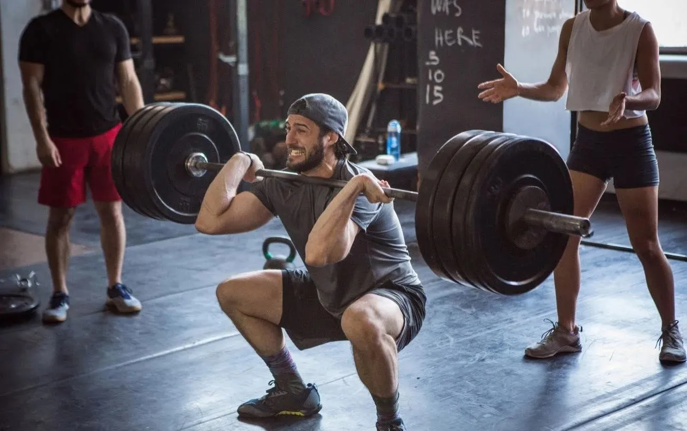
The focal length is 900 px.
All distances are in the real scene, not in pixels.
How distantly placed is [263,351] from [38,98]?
5.19 feet

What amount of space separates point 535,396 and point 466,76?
2.70 meters

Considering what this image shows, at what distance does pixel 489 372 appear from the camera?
2.84 metres

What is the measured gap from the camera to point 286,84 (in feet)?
25.1

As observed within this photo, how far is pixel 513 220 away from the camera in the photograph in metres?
2.02

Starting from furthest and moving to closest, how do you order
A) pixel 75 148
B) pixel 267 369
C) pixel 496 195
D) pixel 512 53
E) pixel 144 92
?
pixel 144 92 → pixel 512 53 → pixel 75 148 → pixel 267 369 → pixel 496 195

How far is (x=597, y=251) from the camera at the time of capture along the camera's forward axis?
437cm

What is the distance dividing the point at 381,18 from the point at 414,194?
449cm

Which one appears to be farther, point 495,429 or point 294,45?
point 294,45

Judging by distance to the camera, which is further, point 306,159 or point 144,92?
point 144,92

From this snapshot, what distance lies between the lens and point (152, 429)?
8.21ft

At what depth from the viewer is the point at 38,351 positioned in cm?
317

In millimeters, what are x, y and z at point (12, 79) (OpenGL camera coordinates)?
(-2536, 1044, -6910)

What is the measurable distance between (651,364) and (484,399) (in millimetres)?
612

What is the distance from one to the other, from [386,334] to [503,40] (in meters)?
2.94

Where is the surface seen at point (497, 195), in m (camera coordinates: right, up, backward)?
(0.34, 0.04, -2.00)

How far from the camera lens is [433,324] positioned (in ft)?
10.9

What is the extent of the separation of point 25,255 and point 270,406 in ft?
8.22

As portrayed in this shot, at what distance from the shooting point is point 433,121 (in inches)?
206

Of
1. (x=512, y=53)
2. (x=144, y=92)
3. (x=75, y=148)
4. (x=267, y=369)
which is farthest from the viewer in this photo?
(x=144, y=92)

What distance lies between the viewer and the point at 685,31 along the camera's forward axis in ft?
17.8

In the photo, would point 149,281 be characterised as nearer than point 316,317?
No

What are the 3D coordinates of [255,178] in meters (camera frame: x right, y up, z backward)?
(-0.26, 0.11, -2.71)
